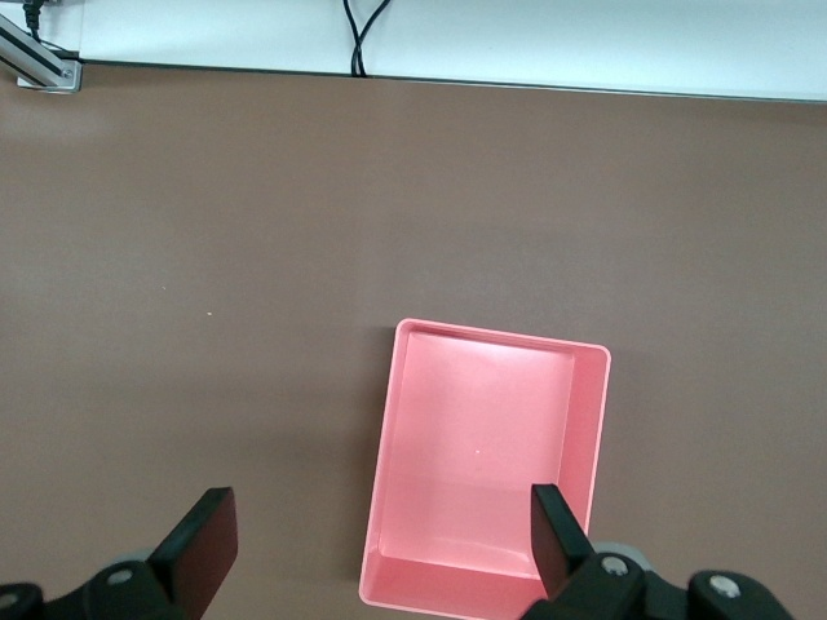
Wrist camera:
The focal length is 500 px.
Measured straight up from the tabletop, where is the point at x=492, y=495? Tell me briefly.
It's 0 mm up.
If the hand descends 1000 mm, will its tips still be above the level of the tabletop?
Nope.
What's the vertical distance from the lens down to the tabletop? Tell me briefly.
The camera is at 656 mm.
